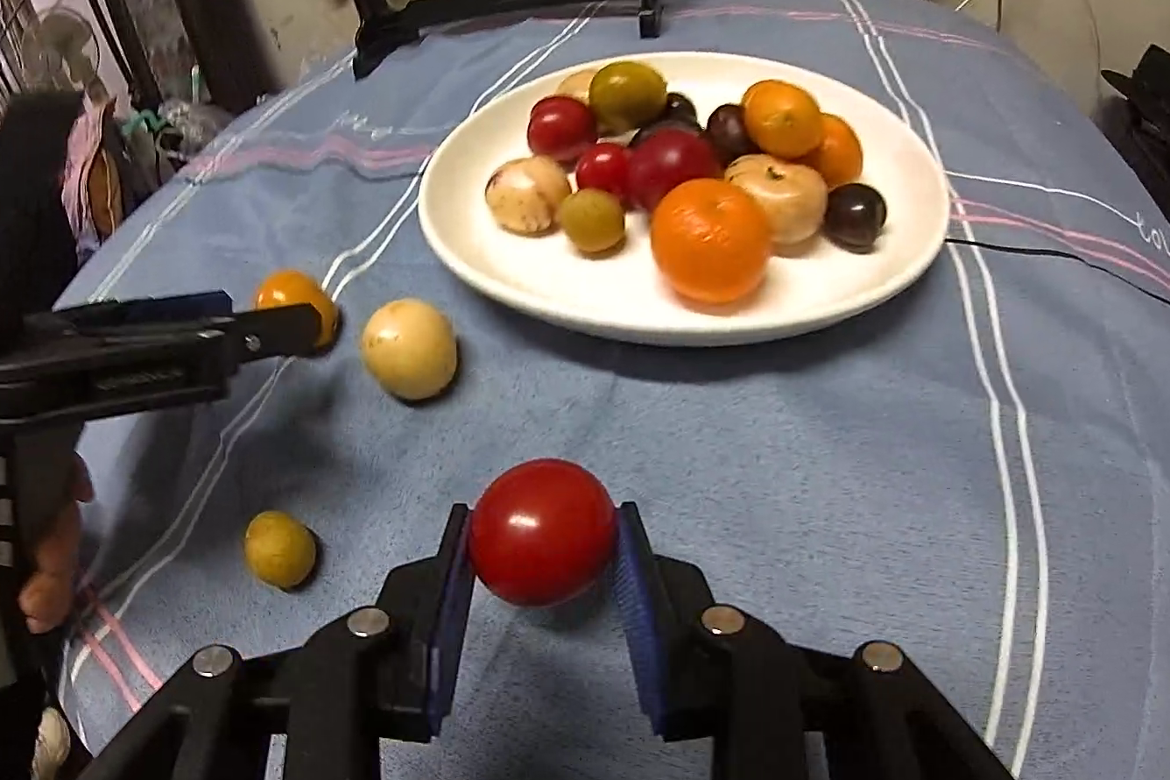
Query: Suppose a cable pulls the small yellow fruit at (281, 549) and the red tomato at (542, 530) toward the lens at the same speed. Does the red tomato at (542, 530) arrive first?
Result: yes
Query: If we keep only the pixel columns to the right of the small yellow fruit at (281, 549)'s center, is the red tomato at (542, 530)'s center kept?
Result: yes
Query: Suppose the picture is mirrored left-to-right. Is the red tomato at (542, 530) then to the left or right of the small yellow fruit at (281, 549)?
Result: left
